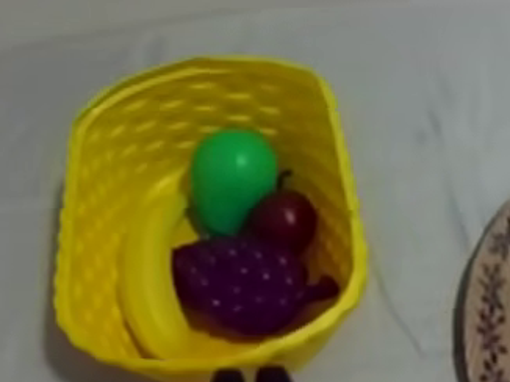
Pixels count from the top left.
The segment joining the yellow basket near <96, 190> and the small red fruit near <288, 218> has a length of 13.8 centimetres.
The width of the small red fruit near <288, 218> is 4.5 centimetres.
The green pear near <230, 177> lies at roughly 44.4 centimetres from the camera.
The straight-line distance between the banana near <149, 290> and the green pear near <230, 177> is 10.1 centimetres.
